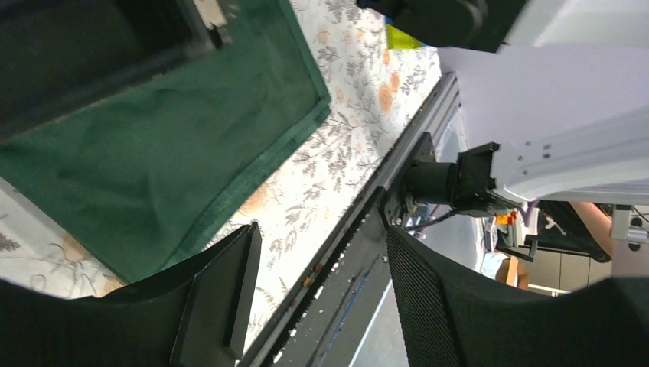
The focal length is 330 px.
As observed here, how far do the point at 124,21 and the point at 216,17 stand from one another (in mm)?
29

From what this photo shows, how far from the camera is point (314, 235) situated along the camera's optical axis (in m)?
0.338

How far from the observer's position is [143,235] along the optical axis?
0.662 feet

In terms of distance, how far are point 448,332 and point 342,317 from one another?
1.074ft

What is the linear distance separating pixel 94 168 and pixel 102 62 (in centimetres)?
12.6

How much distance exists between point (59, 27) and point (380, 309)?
452 millimetres

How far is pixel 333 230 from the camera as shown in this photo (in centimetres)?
36.5

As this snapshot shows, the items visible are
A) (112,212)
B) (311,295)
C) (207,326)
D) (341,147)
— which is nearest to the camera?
(207,326)

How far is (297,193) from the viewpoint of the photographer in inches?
12.35

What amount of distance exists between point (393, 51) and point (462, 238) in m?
0.500

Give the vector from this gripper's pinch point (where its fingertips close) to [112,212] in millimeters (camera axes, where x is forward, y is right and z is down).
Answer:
(38, -121, -4)

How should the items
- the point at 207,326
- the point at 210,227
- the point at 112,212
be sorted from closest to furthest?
the point at 207,326 → the point at 112,212 → the point at 210,227

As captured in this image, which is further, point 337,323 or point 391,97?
point 391,97

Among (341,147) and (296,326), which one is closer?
(296,326)

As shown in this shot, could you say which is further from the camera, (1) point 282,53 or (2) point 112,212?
(1) point 282,53

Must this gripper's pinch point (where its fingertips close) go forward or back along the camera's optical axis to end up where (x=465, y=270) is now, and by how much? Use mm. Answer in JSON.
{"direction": "back", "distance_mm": 60}

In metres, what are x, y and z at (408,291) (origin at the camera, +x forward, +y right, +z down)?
(0.108, 0.027, 0.034)

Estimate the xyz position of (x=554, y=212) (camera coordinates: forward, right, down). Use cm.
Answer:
(128.7, 90.2, 9.9)

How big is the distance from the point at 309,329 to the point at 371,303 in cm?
12.2

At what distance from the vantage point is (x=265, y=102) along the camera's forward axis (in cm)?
27.7

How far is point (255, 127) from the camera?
26.9cm

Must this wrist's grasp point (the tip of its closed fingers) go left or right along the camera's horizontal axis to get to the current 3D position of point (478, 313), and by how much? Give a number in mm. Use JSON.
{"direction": "right", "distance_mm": 30}

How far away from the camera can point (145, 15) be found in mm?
82

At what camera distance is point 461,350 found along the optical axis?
6.7cm

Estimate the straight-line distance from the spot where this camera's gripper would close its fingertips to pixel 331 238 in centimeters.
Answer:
21.6

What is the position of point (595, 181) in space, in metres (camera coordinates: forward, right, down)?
(0.310, 0.257, -0.005)

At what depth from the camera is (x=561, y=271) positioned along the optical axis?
3.769m
